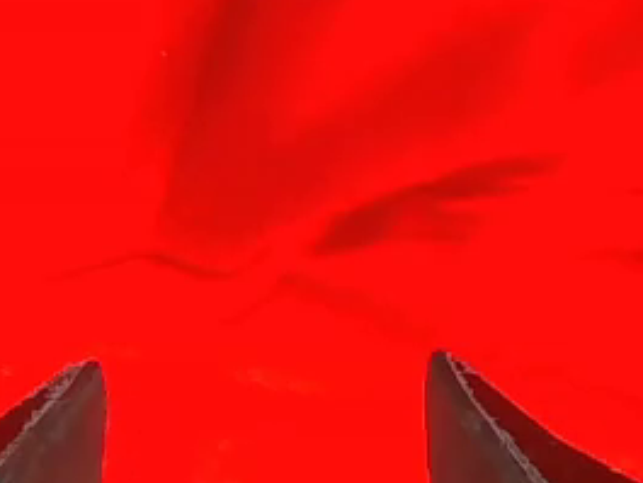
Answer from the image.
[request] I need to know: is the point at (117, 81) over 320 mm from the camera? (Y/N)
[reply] N
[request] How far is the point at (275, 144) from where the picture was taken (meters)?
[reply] Approx. 0.17 m
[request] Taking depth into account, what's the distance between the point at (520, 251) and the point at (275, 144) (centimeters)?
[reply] Approx. 5 cm
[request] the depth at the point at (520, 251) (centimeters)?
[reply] Approx. 18 cm
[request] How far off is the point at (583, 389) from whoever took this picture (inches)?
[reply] Approx. 8 in
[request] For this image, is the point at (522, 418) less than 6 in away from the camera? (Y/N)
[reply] Y
